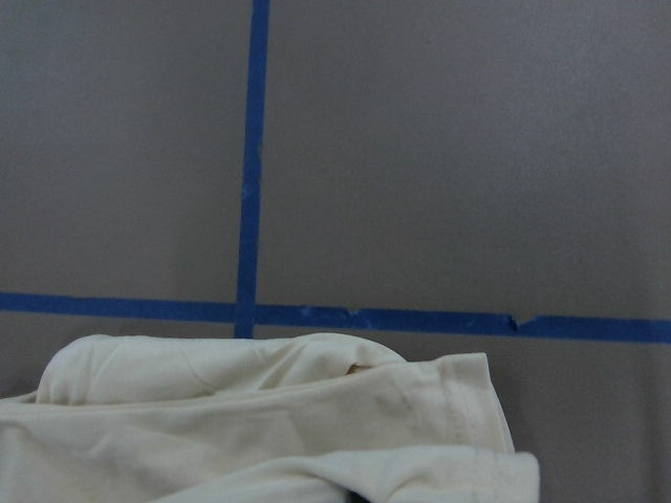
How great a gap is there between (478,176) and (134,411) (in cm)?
19.1

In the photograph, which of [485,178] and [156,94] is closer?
[485,178]

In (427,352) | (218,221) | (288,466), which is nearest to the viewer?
(288,466)

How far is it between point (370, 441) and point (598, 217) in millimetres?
139

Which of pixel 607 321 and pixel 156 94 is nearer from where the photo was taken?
pixel 607 321

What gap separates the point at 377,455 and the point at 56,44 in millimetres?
283

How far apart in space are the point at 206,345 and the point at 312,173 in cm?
9.7

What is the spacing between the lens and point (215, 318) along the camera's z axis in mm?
239

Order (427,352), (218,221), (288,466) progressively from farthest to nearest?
(218,221)
(427,352)
(288,466)

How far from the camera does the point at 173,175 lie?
0.834ft

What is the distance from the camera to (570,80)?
0.225m

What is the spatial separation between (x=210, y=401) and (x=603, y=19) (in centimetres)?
25.4

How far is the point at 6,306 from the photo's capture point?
10.28 inches

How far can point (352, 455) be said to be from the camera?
0.197 meters

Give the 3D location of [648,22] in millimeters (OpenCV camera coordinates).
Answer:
(144, -105, 223)

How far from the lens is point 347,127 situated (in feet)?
0.785

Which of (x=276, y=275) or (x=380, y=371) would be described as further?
(x=276, y=275)

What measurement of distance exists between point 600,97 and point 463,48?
0.067 m

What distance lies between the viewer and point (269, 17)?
258 millimetres

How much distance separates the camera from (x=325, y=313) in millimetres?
230

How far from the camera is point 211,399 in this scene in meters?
0.220

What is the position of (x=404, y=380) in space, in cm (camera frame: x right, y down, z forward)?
(2.9, 5.7, 20.9)

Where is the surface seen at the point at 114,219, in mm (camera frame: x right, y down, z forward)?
(-118, -16, 257)
